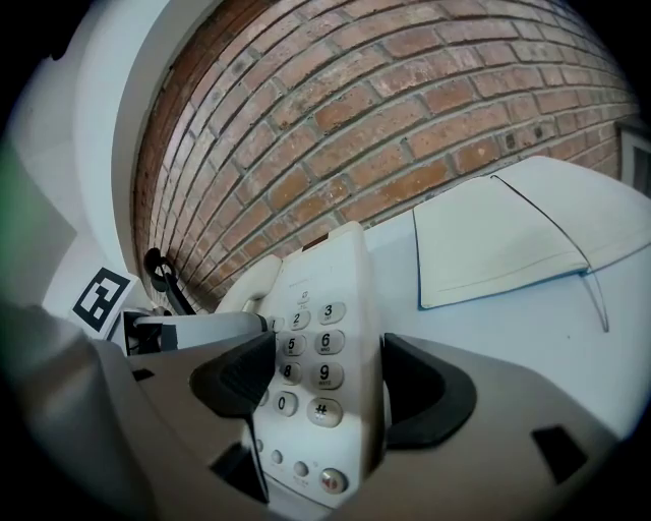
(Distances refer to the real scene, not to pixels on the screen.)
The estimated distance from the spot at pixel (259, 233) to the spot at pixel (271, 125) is 26 cm.
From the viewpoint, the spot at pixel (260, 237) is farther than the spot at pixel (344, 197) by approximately 10 cm.
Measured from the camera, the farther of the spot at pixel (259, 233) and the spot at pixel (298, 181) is the spot at pixel (259, 233).
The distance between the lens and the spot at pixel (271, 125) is 24 cm.
